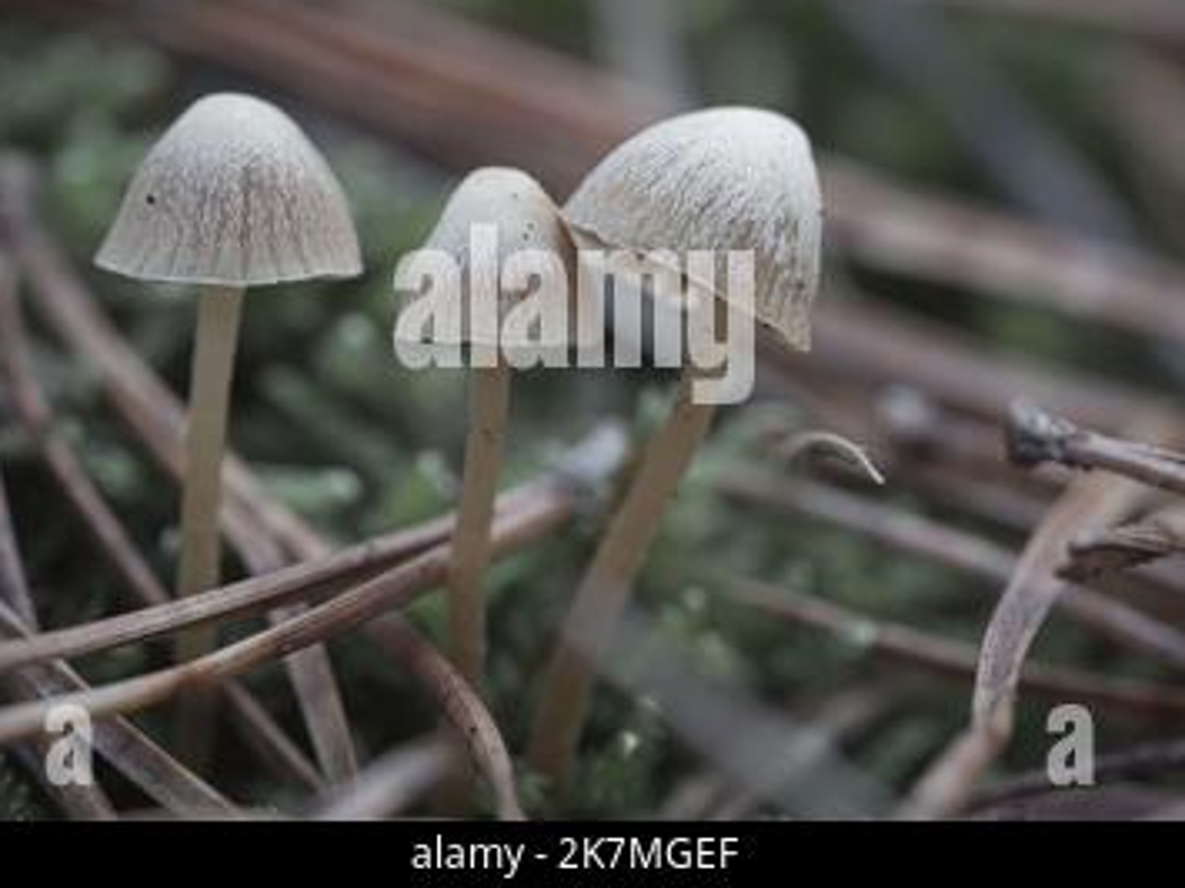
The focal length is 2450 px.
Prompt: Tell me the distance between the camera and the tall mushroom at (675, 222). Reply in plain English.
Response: Roughly 12.9 centimetres.

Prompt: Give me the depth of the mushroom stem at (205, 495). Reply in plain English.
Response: Estimated at 14.0 centimetres.

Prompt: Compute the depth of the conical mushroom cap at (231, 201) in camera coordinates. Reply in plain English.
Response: Close to 13.1 centimetres.

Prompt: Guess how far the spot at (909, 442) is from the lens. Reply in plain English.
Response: The spot at (909, 442) sits about 18.1 centimetres away.

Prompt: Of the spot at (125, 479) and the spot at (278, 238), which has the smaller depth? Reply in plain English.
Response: The spot at (278, 238), I think.

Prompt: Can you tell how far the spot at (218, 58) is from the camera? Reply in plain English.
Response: I'd say 20.9 centimetres.

